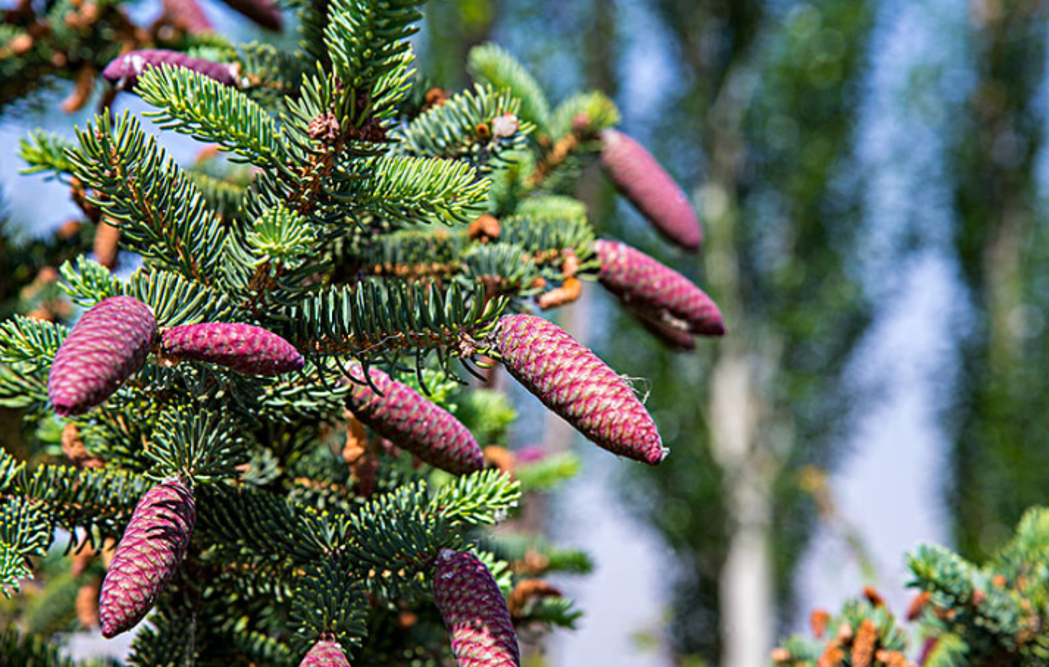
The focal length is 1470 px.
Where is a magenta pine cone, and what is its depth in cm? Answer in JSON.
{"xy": [578, 387], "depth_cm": 47.4}
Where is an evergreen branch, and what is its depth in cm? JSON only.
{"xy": [390, 319], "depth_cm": 50.0}
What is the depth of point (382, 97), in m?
0.509
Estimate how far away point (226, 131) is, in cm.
49.6
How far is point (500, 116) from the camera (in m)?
0.594
